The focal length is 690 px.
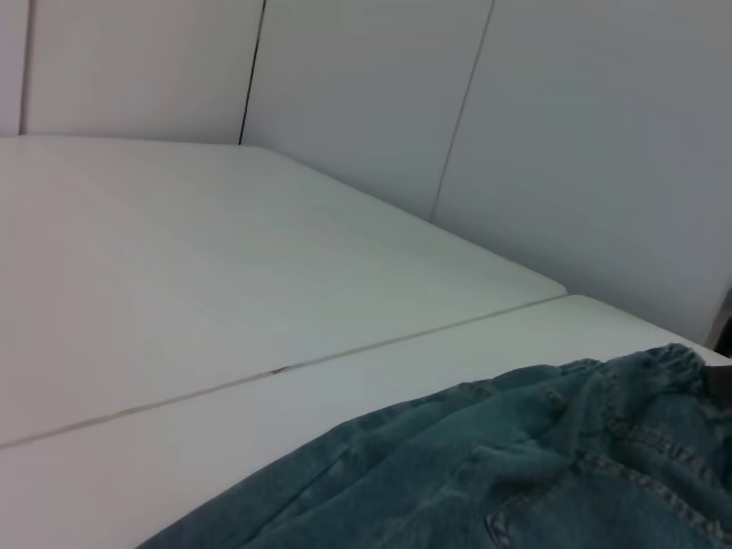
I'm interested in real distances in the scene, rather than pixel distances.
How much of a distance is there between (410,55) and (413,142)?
11.6cm

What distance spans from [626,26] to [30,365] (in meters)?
0.702

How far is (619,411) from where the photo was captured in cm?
43.5

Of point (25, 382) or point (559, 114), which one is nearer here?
point (25, 382)

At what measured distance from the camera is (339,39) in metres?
1.013

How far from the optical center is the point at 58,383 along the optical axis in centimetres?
39.6

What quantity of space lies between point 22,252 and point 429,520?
39.2cm

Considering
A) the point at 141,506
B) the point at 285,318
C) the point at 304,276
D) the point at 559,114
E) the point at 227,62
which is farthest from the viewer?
the point at 227,62

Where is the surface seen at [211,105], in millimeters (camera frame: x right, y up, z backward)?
(-224, 264, -1067)

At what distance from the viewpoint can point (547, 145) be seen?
86.8 centimetres

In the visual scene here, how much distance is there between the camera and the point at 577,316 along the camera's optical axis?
28.45 inches

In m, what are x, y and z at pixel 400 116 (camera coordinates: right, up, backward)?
(0.060, 0.229, -0.981)

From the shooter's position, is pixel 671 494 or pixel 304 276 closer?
pixel 671 494

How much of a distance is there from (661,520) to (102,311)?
1.221 ft

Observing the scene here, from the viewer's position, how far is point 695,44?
0.752 m

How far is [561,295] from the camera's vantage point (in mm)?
777

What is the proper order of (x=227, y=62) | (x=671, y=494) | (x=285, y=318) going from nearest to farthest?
(x=671, y=494) → (x=285, y=318) → (x=227, y=62)

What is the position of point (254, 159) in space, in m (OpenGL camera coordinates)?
(-0.158, 0.182, -1.062)

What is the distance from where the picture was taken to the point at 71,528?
0.300 metres

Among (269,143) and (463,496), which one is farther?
(269,143)

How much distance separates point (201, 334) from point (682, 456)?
315 millimetres

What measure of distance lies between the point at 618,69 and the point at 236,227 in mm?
468

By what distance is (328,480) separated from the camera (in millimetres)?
354
